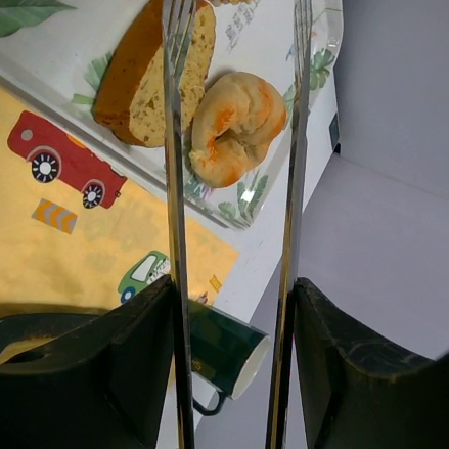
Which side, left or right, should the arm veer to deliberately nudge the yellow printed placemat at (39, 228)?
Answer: Left
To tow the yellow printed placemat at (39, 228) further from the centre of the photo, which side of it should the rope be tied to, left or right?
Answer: Left
